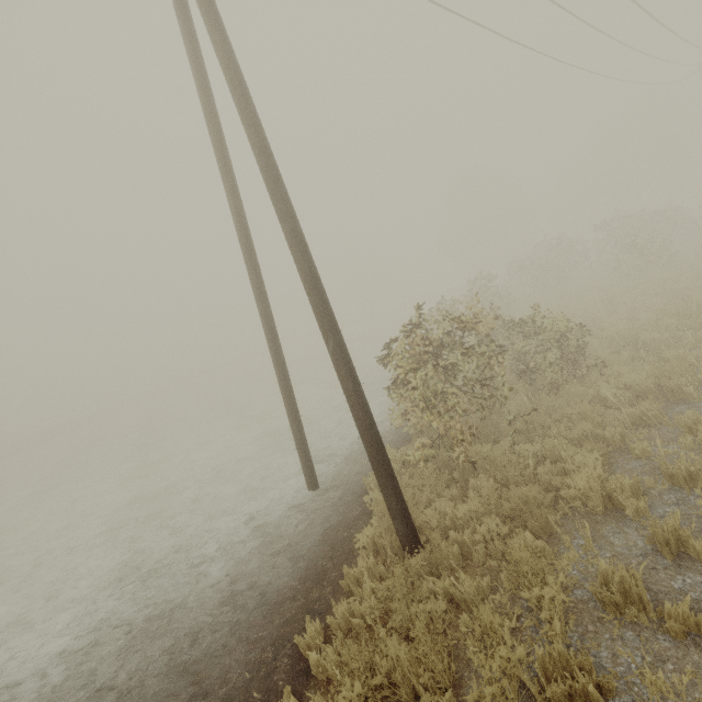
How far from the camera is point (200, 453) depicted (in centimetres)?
1584

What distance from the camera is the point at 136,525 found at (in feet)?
33.6

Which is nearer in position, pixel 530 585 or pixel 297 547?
pixel 530 585

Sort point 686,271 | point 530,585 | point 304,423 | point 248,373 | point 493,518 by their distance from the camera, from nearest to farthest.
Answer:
1. point 530,585
2. point 493,518
3. point 304,423
4. point 686,271
5. point 248,373

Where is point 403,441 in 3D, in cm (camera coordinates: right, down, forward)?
(137, 238, 925)

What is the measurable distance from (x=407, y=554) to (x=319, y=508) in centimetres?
290

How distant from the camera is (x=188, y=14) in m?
5.16

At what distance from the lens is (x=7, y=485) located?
976 inches

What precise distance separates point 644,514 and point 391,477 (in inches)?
123

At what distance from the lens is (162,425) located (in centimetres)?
2906

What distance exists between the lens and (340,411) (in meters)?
14.3

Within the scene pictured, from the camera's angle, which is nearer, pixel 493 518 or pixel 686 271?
pixel 493 518

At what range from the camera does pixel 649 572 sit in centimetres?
365

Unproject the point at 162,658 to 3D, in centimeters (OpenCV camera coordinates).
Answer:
(-269, 440, 502)

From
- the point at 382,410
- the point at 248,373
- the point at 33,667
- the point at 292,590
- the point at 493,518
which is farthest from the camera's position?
the point at 248,373

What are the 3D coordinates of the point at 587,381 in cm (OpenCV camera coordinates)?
(553, 71, 822)

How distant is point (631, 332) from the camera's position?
9562mm

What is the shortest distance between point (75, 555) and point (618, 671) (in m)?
12.3

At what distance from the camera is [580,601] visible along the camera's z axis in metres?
3.61
